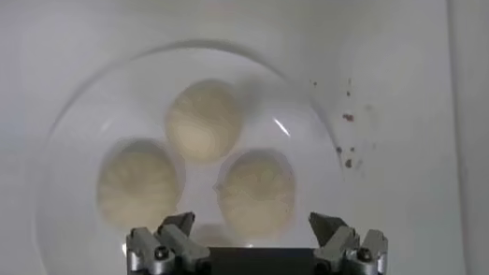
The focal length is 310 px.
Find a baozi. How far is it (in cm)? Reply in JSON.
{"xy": [205, 121], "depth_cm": 33.5}
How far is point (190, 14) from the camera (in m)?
0.345
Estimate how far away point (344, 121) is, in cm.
36.2
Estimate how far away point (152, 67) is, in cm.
32.8
